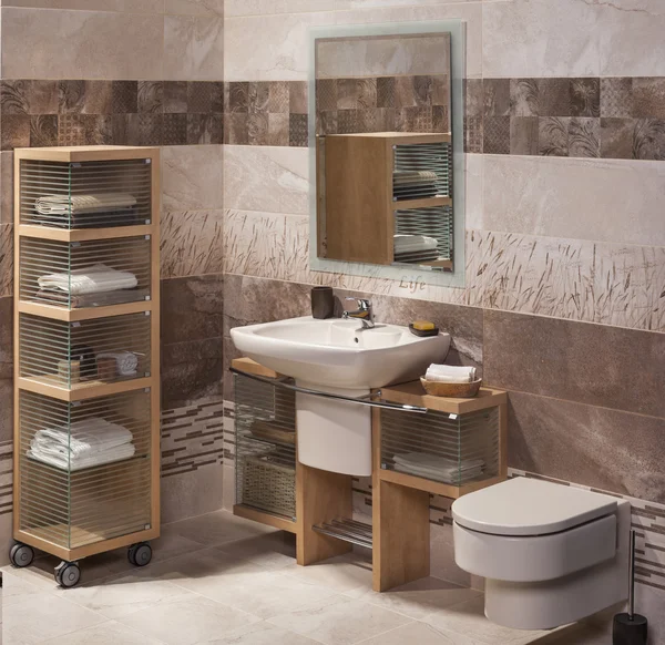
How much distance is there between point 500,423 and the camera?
3957 mm

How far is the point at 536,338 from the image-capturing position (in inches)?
152

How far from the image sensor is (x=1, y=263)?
13.9 feet

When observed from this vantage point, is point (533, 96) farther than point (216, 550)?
No

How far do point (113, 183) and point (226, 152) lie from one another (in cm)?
84

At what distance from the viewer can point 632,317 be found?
358 centimetres

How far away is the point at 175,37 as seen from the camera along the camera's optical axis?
186 inches

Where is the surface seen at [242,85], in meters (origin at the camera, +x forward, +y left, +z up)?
(4.84, 0.39, 1.03)

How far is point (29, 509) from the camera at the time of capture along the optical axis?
4359 millimetres

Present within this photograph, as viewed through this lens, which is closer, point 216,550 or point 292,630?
point 292,630

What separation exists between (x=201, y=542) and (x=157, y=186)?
151cm

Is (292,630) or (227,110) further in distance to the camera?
(227,110)

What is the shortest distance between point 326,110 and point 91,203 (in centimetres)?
102

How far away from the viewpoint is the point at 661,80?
341 cm

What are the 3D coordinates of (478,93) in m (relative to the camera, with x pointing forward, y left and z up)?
(3.93, -0.51, 0.80)

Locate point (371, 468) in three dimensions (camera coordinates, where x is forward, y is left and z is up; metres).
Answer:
(4.08, -0.14, -0.53)

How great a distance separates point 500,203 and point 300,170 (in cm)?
103

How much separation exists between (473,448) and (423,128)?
1173 mm

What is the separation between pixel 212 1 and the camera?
4816 mm

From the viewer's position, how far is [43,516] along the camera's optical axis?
4348 millimetres

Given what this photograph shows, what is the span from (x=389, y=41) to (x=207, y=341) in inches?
63.6
